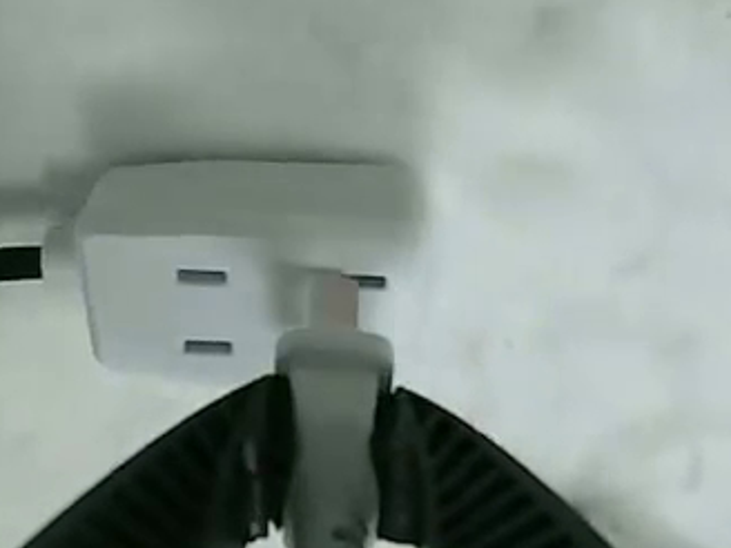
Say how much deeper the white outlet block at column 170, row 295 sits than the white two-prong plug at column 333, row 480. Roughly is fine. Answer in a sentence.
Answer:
Subtracting the depth of the white two-prong plug at column 333, row 480 from that of the white outlet block at column 170, row 295 gives 1 in.
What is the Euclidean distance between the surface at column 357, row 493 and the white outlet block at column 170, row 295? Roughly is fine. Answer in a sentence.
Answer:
A straight line from the surface at column 357, row 493 to the white outlet block at column 170, row 295 would be 2 in long.
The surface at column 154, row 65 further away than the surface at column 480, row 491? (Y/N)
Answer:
Y
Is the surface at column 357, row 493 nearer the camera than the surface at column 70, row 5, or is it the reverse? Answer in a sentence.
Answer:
In the depth comparison of the surface at column 357, row 493 and the surface at column 70, row 5, the closer one is the surface at column 357, row 493.
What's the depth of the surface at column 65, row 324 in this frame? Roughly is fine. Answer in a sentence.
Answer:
The distance between the camera and the surface at column 65, row 324 comes out to 7 in.
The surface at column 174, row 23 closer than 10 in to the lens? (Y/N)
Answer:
Y
